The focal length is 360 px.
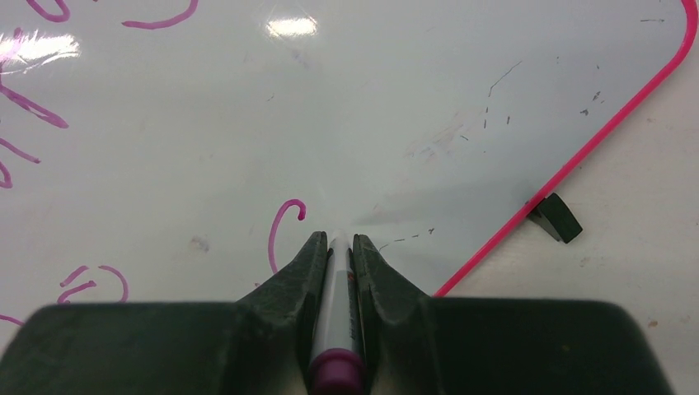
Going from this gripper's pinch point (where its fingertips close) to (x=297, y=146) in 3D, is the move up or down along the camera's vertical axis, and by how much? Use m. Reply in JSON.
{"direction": "up", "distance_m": 0.044}

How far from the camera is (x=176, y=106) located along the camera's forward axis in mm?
167

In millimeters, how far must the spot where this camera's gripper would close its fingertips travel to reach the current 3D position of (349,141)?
58

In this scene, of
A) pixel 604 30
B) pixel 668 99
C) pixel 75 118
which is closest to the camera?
pixel 75 118

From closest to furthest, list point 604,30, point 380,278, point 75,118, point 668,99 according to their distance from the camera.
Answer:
point 380,278 < point 75,118 < point 604,30 < point 668,99

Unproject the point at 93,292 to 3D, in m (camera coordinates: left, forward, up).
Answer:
(0.136, 0.190, -0.051)

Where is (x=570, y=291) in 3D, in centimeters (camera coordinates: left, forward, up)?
(-13.8, 21.8, -5.8)

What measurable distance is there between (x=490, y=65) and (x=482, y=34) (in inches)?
0.61

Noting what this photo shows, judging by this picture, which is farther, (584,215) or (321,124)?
(584,215)

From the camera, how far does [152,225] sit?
18.3cm

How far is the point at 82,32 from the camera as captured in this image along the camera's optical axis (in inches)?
6.00

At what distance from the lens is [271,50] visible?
16.5cm

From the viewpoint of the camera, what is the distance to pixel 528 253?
0.753 feet

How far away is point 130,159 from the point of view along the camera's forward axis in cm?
17.1

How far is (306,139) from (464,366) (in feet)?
0.523

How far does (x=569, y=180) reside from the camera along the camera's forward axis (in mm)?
227

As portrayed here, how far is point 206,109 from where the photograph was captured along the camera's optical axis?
0.169 m

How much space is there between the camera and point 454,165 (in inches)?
7.72

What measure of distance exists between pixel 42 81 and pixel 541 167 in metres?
0.254

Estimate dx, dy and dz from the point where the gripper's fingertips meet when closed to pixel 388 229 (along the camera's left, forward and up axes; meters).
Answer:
(-0.027, 0.053, 0.000)

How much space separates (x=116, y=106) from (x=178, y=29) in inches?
1.80

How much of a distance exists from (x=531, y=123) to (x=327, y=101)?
113mm

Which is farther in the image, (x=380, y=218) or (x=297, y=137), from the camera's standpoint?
(x=380, y=218)

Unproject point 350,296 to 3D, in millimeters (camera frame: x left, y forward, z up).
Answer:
(-1, 98, -27)

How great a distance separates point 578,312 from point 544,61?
0.630 ft

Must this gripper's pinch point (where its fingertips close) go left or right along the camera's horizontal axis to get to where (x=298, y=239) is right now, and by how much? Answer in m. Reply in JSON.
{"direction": "left", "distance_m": 0.023}
